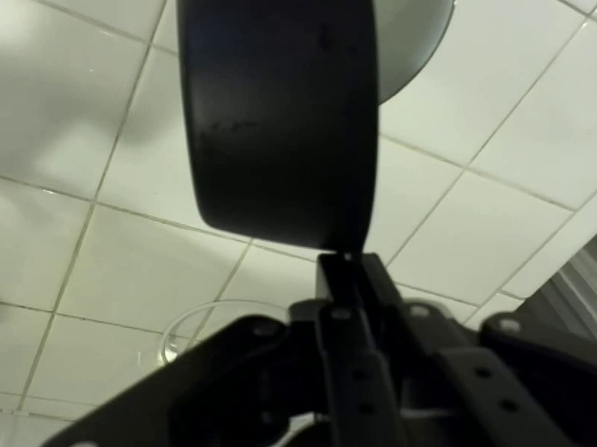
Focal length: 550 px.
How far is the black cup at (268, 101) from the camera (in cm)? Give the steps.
True span: about 4.3 cm
Edge pixels: (183, 101), (377, 101)
Apparent span = 377 - 183 = 194 px
Distance from the camera = focal length * true span / apparent span = 550 * 4.3 / 194 = 12.2 cm
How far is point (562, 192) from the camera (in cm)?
42.3
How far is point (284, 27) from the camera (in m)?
0.117
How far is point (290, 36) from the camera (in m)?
0.117
